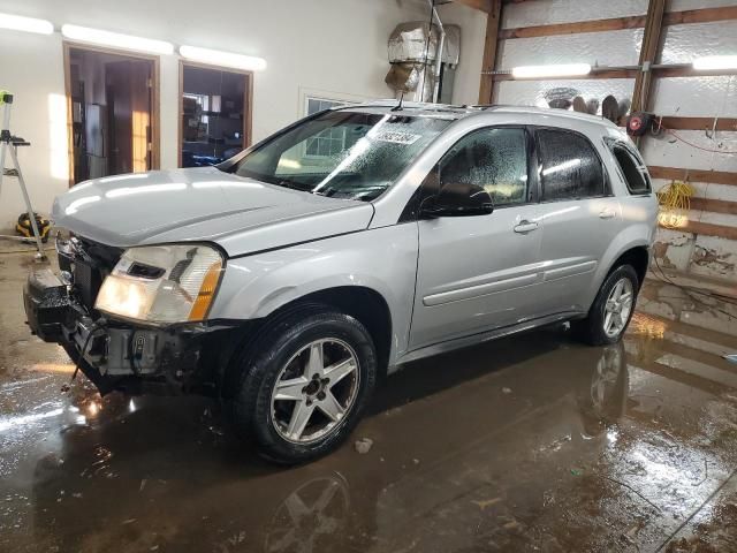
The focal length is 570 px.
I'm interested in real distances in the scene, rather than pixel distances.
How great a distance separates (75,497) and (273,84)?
7098 millimetres

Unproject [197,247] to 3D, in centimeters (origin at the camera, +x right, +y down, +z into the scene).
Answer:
(-64, -11, 212)

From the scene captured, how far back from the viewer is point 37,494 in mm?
2197

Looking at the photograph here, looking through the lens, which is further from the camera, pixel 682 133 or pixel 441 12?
pixel 441 12

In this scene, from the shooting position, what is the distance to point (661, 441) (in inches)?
120

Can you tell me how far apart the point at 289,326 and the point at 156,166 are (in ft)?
19.8

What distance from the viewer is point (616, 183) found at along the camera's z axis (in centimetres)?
386

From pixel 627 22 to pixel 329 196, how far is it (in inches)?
286

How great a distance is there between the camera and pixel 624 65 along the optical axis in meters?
8.03

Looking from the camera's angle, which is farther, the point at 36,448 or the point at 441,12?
the point at 441,12

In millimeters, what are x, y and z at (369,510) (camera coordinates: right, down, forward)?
(2, 932, 2260)

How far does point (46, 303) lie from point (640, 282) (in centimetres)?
408

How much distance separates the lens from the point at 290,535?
6.85 feet

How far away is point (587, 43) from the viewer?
27.8ft

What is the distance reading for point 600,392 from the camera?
3.60m

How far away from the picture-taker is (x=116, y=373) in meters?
2.09

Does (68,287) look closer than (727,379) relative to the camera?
Yes

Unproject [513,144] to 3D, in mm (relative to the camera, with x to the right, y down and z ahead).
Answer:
(820, -748, 3223)

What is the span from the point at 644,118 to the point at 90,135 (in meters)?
9.09

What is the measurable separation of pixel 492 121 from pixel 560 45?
6765 millimetres

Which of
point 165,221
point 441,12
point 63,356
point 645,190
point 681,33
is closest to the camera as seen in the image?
point 165,221

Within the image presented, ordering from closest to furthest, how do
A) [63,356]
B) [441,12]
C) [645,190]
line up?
1. [63,356]
2. [645,190]
3. [441,12]

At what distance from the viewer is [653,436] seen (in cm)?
310
